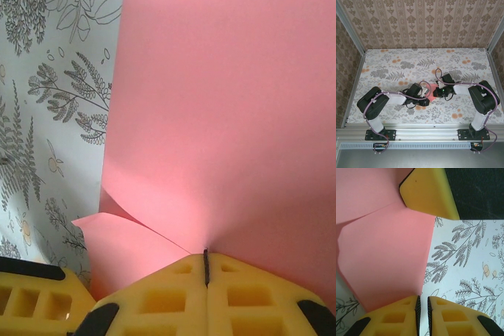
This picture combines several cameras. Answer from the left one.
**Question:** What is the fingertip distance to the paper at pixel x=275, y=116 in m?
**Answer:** 0.05 meters.

